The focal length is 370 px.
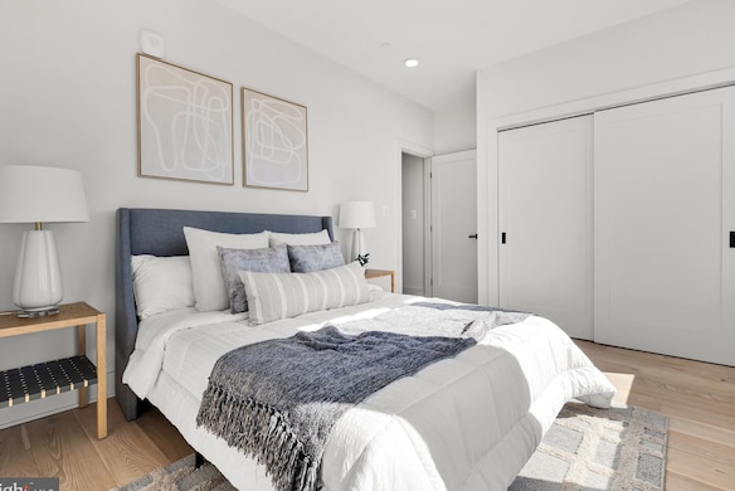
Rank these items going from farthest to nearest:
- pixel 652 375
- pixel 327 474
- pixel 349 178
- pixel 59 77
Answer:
pixel 349 178 > pixel 652 375 > pixel 59 77 > pixel 327 474

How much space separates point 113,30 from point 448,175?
3.80 m

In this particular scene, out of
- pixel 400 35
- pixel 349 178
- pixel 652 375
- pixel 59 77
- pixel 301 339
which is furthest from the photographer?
pixel 349 178

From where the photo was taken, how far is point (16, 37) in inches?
76.4

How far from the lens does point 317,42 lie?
3.25m

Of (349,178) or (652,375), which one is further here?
(349,178)

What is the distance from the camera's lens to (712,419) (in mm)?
1970

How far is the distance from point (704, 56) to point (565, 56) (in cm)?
99

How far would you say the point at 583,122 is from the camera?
130 inches

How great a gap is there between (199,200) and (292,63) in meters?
1.51

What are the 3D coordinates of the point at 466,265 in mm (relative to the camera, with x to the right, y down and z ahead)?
(1312, 254, 4855)

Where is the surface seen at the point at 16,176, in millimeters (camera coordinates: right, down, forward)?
(-1589, -313, 1698)

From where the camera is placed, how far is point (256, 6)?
2745 millimetres

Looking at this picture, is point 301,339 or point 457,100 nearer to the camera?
point 301,339

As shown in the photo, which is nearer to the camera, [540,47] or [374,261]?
[540,47]

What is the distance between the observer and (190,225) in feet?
8.12

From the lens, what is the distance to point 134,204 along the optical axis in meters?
2.35

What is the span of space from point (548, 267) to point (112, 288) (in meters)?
3.56

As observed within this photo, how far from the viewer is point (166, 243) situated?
2360 mm

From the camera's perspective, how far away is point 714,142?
2678 mm

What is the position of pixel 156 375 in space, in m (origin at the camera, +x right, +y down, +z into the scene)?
(-0.99, 0.61, 1.77)

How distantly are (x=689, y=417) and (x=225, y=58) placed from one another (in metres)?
3.75

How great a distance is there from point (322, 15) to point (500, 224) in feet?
8.37
